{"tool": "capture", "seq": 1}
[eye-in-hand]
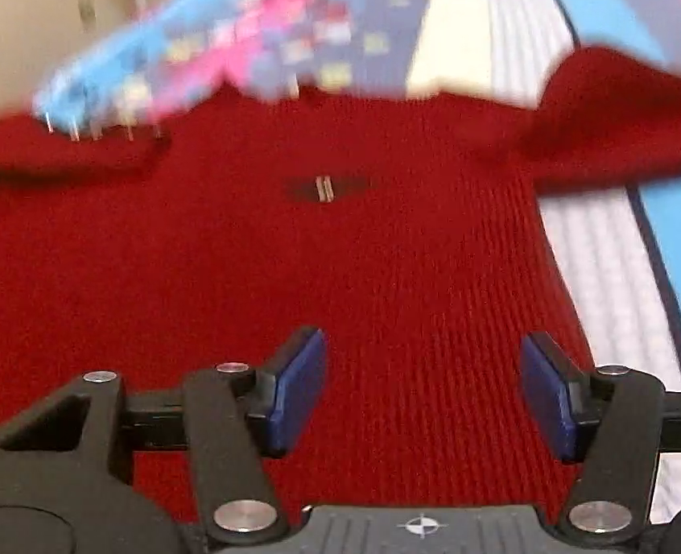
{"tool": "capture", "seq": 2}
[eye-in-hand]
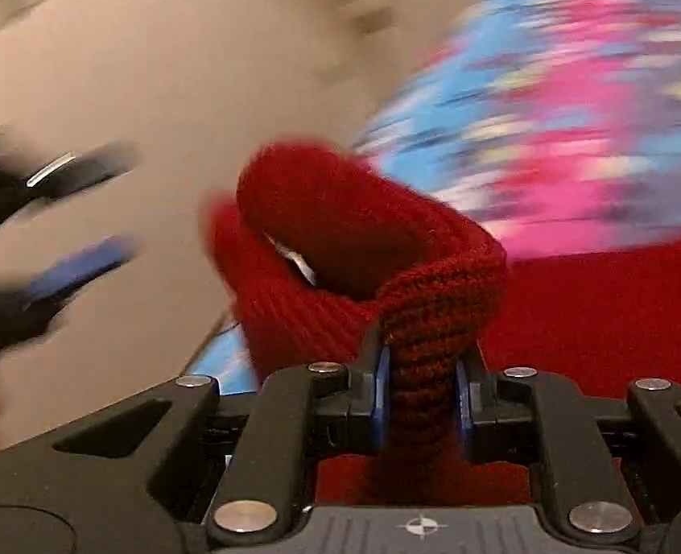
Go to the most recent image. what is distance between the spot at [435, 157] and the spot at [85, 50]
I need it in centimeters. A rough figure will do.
111 centimeters
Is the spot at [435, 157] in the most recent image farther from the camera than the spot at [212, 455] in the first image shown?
yes
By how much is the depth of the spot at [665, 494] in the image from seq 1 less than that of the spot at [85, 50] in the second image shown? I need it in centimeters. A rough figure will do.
117 centimeters
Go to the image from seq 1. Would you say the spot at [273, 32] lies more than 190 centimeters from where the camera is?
no
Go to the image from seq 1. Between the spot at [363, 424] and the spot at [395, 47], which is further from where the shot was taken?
the spot at [395, 47]
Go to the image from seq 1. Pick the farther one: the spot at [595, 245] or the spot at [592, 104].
the spot at [592, 104]
